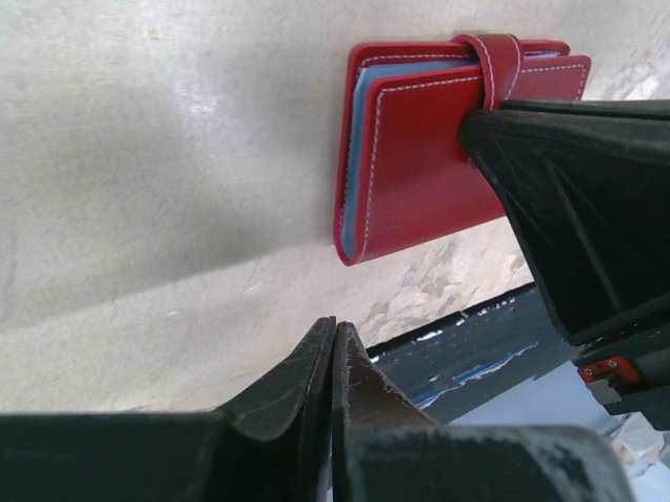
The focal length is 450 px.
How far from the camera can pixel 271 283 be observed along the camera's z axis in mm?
177

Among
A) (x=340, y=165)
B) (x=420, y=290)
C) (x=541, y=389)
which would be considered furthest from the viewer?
(x=541, y=389)

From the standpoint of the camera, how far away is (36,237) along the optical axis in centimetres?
12.4

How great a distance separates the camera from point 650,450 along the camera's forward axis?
73.9 centimetres

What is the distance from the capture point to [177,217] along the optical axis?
0.142 m

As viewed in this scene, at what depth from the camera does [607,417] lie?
671mm

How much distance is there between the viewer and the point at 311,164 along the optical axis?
0.156m

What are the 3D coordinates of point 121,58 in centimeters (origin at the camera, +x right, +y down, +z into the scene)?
(-5.1, -4.7, 11.1)

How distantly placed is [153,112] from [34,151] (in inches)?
1.16

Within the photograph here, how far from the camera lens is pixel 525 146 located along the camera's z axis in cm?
13.5

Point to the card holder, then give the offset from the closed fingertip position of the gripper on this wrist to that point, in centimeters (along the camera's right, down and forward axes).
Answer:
(411, 178), offset (2.7, -5.1, 0.8)

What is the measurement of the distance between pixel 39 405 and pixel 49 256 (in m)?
0.059

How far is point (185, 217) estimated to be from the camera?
143 mm

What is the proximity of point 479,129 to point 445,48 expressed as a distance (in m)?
0.029

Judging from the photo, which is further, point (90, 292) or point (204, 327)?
point (204, 327)

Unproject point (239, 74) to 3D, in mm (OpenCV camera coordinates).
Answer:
(-27, -49, 127)

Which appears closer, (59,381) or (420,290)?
(59,381)

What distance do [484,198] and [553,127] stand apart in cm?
6.5
